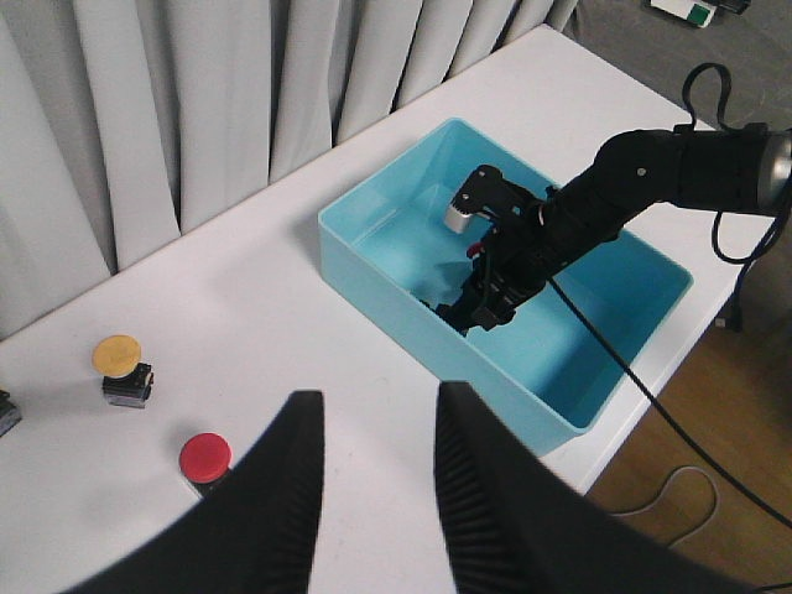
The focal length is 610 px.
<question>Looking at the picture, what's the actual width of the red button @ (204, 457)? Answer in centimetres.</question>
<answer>3.8 centimetres.</answer>
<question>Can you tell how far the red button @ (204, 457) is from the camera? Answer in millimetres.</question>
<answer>477 millimetres.</answer>
